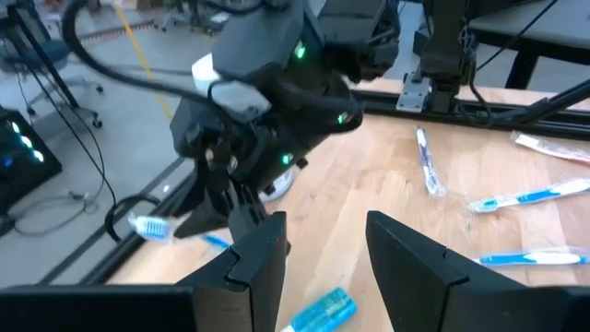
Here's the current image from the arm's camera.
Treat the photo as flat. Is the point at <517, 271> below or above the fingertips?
Below

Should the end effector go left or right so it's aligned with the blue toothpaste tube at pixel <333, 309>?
Right

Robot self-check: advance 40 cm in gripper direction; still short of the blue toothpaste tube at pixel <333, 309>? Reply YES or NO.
NO

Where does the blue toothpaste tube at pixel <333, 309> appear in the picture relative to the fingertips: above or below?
Below

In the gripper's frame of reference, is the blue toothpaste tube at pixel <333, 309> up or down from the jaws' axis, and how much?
Down by 19.3 cm

